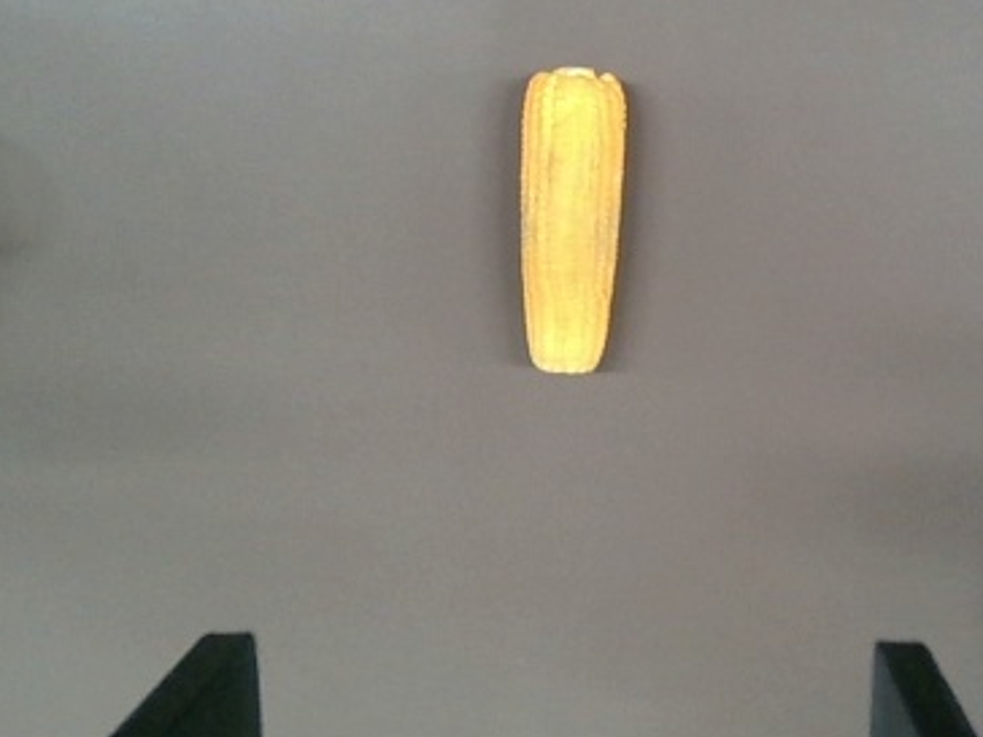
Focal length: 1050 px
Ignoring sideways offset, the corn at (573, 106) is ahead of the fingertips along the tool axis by 354 millimeters.
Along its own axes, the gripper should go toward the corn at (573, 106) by 20 millimeters to the left and 105 millimeters up.
